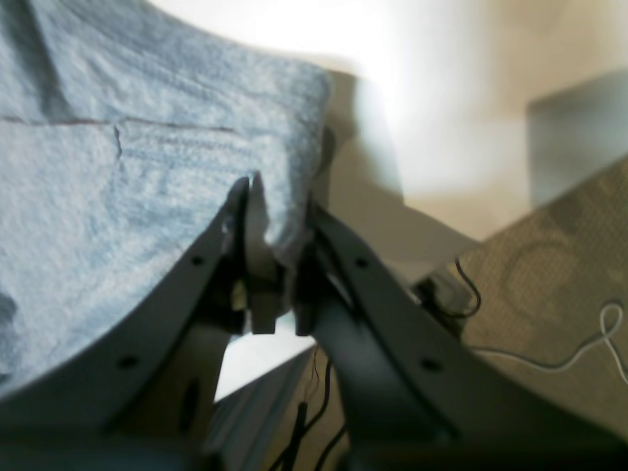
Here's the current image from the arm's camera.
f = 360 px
(1) How big is the depth gap between pixel (58, 73) and the table near (434, 78)? Give it in cm. Answer in JSON.
Solution: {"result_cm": 2.9}
(2) What is the range offset of pixel (35, 84) behind pixel (502, 167)? Give it in cm. Answer in JSON.
Solution: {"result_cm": 3.0}
(3) How far is pixel (494, 118) from where the picture was taken? Give it in cm. Answer in JSON.
Solution: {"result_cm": 9.9}
(4) Guess how far pixel (330, 318) is from the lens. Give it in cm. Answer in JSON.
Solution: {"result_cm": 8.5}
(5) I want the depth gap: how far behind pixel (411, 423) is pixel (566, 170)? Give it in cm. Answer in JSON.
Solution: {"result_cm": 4.4}
